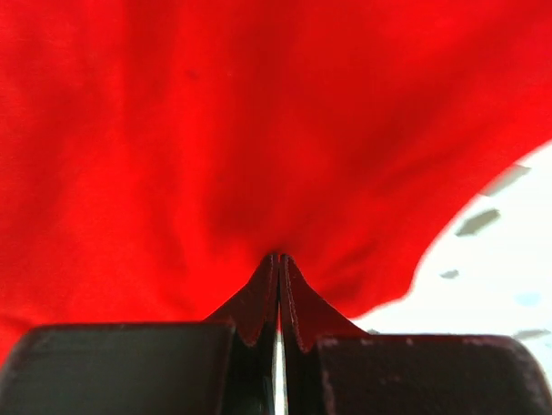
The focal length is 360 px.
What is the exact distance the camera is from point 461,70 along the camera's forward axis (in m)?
0.11

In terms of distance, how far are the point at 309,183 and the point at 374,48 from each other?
0.163 ft

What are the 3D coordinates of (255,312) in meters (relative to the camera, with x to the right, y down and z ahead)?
(-0.005, 0.025, 0.084)

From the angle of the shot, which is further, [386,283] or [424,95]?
[386,283]

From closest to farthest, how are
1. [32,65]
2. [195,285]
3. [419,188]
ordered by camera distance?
[32,65] < [419,188] < [195,285]

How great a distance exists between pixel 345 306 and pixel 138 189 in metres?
0.11

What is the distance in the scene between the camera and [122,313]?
0.569 ft

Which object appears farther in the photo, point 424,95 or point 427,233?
point 427,233

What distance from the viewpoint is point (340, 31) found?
0.343ft

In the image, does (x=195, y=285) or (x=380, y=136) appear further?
(x=195, y=285)

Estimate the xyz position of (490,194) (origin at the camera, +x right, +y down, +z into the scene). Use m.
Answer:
(0.088, -0.005, 0.145)

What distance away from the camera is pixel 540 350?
23.1cm

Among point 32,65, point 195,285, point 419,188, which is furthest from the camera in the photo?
point 195,285

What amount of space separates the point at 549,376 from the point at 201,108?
308 mm

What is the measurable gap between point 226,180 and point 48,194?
0.215ft

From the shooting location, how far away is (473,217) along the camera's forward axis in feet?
0.50

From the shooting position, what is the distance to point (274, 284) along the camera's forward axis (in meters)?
0.11

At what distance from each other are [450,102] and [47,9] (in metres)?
0.12

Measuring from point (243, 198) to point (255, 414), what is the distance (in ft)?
0.28

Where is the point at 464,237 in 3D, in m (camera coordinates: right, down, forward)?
(0.086, 0.013, 0.160)

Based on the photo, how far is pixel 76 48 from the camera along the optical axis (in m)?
0.10

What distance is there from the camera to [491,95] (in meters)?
0.12

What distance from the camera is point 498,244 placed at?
16.4 centimetres
